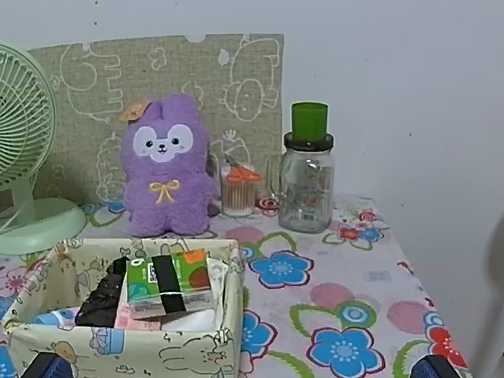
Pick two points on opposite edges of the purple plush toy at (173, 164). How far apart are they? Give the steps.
Real size ≈ 12.7 cm
Edges: (123, 169), (206, 162)
Size in pixels = √((206 - 123)² + (169 - 162)²) = 83 px
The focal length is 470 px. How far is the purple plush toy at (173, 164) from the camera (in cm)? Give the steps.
Distance = focal length · real size / size in pixels = 470 · 12.7 / 83 = 71.9 cm
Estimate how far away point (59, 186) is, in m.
0.802
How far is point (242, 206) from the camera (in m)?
0.747
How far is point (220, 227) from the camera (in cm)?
71.2
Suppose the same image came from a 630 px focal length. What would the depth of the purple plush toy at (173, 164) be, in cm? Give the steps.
Distance = focal length · real size / size in pixels = 630 · 12.7 / 83 = 96.4 cm
